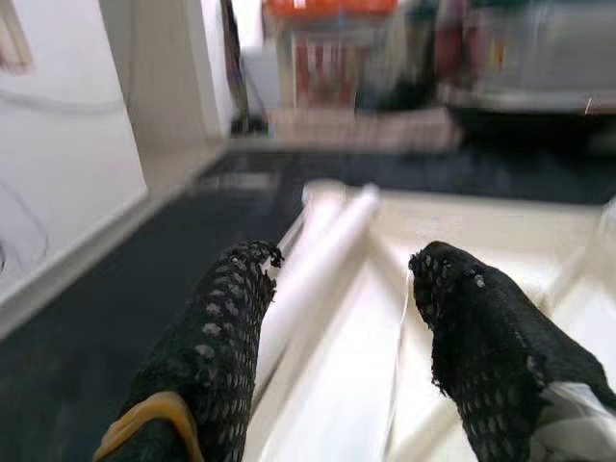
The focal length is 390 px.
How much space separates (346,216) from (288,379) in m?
0.177

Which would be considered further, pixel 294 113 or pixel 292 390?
pixel 294 113

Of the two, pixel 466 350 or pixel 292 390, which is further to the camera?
pixel 292 390

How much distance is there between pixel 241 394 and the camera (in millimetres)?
67

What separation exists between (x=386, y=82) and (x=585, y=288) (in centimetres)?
76.9

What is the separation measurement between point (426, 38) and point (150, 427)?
1.060 m

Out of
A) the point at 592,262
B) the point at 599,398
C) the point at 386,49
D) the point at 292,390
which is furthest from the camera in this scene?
the point at 386,49

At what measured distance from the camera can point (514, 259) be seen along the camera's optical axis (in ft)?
1.151

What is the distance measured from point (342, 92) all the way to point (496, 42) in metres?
0.395

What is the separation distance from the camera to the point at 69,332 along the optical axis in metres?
0.310

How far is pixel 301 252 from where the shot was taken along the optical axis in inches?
12.68

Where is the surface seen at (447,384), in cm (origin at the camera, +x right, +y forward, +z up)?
(2.9, 8.2, -3.3)

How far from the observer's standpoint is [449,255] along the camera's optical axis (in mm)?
88

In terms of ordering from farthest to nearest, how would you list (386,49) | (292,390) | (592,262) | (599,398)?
(386,49) > (592,262) > (292,390) > (599,398)

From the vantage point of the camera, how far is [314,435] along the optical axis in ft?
0.671

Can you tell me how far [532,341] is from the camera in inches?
2.39

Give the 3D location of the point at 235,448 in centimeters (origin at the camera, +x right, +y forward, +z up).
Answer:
(-1.3, 6.6, -3.8)

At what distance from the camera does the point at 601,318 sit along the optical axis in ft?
0.926

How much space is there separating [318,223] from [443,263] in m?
0.281

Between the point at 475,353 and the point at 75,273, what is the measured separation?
412 mm

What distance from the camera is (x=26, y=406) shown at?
250mm

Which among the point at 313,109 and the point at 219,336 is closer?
the point at 219,336

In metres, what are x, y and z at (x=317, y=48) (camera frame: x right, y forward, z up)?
(0.020, 0.972, 0.444)
